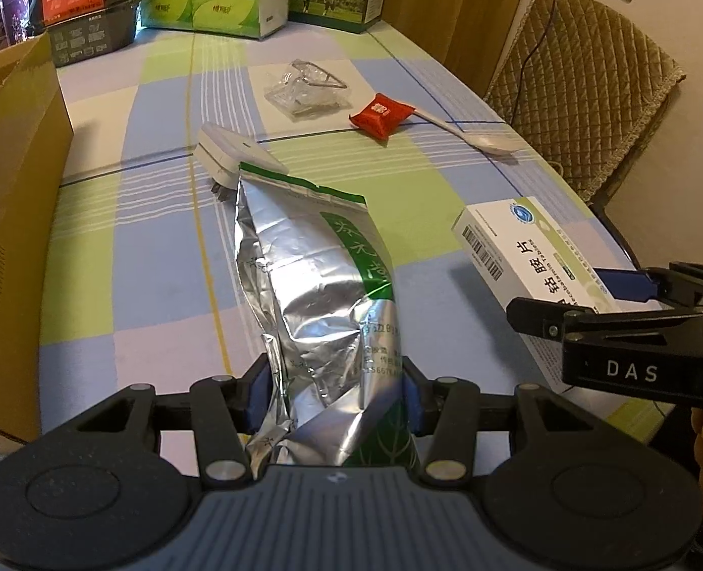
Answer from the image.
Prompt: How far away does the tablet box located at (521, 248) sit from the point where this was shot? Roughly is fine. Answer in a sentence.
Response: Measured from the camera, the tablet box located at (521, 248) is 202 mm away.

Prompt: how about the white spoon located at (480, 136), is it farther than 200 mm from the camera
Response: yes

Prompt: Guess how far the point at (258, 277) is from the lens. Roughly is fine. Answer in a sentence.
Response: The camera is separated from the point at (258, 277) by 149 mm.

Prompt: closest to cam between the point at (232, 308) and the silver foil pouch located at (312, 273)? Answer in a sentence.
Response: Comparing the point at (232, 308) and the silver foil pouch located at (312, 273), the smaller distance from the camera belongs to the silver foil pouch located at (312, 273).

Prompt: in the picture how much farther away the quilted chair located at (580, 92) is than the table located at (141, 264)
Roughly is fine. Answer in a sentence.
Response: In this image, the quilted chair located at (580, 92) is behind the table located at (141, 264) by roughly 404 mm.

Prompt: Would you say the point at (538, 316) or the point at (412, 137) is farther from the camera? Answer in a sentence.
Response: From the camera's viewpoint, the farther of the point at (538, 316) and the point at (412, 137) is the point at (412, 137).

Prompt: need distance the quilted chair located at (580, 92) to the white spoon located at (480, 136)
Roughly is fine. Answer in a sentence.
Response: The distance of the quilted chair located at (580, 92) from the white spoon located at (480, 136) is about 520 mm.

